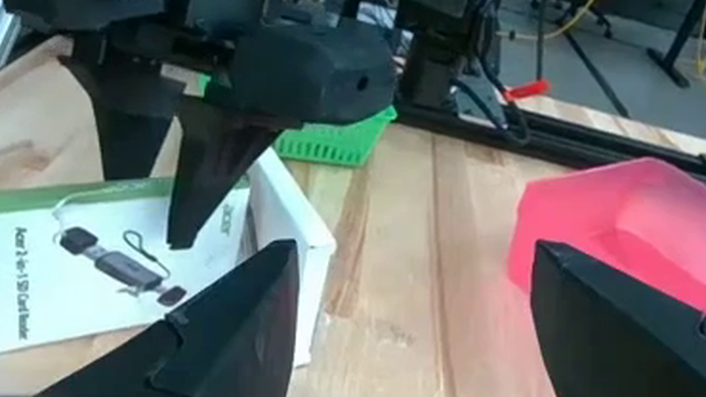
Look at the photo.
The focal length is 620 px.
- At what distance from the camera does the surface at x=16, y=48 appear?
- About 547 mm
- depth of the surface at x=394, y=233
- About 454 mm
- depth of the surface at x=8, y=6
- About 221 mm
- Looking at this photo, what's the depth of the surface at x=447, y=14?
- About 534 mm
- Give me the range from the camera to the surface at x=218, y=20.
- About 253 mm
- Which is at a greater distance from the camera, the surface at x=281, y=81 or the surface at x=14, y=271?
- The surface at x=14, y=271
